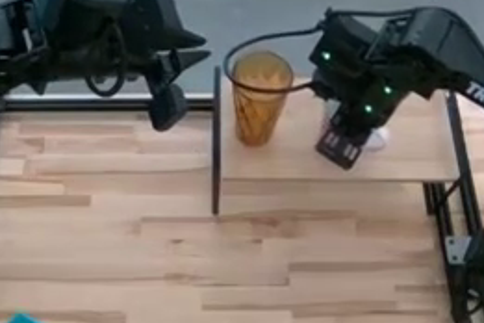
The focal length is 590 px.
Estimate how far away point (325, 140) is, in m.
0.785
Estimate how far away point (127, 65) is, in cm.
63.1
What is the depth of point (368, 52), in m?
0.684
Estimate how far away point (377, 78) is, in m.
0.715
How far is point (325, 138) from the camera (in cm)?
78.6
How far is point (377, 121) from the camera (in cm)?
79.4
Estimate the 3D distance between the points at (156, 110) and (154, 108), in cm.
0.4
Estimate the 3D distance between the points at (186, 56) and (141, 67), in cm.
6.2
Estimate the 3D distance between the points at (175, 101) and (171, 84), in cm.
2.0
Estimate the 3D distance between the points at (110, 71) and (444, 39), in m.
0.360
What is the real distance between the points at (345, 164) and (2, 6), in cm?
46.7
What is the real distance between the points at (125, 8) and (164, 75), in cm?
8.1
